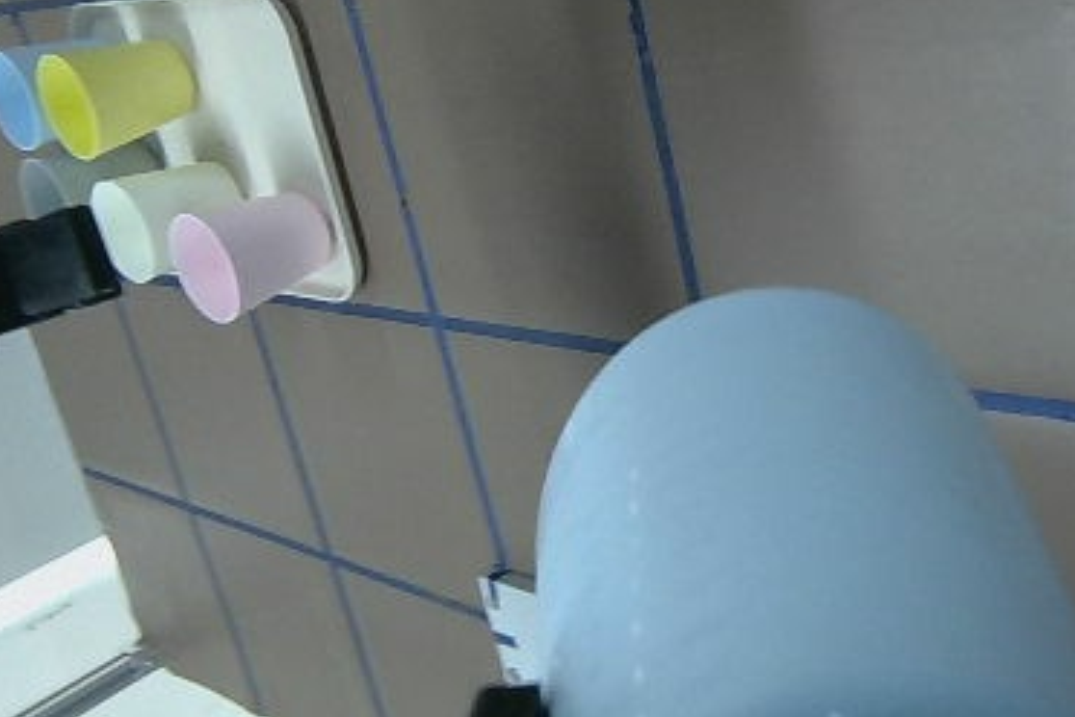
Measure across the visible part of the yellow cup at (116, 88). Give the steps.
Physical span: about 6.5 cm
Edges: (106, 47), (129, 139)
Span in the image = sqrt((129 - 106)^2 + (139 - 47)^2) = 95 px
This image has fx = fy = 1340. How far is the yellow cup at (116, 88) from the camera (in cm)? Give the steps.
Depth = focal length * physical span / span in the image = 1340 * 6.5 / 95 = 91.7 cm
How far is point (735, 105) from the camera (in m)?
0.654
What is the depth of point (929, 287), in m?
0.619
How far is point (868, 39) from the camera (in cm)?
59.0
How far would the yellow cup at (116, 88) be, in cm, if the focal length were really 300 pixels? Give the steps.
Depth = focal length * physical span / span in the image = 300 * 6.5 / 95 = 20.5 cm
